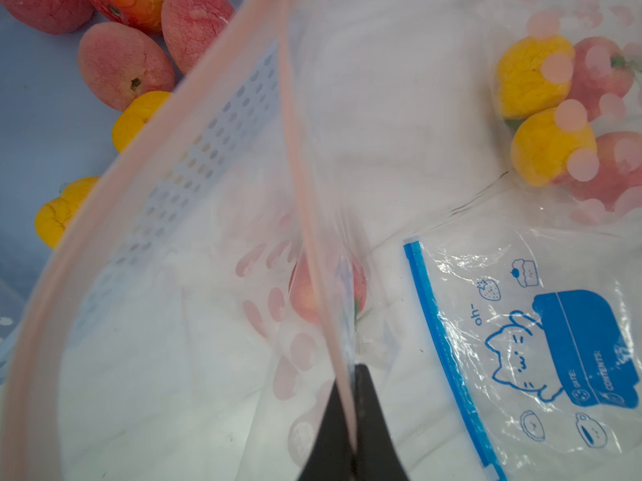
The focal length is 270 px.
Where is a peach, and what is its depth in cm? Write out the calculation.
Position in the image: (126, 67)
Opposite edges: (83, 78), (159, 46)
Size in pixels = sqrt((159 - 83)**2 + (78 - 46)**2) = 82 px
Physical size ~ 6.0 cm
Distance = focal length * physical size / size in pixels = 270 * 6.0 / 82 = 19.8 cm
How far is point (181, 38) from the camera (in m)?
0.211
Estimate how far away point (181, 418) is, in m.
0.232
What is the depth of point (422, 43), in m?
0.283
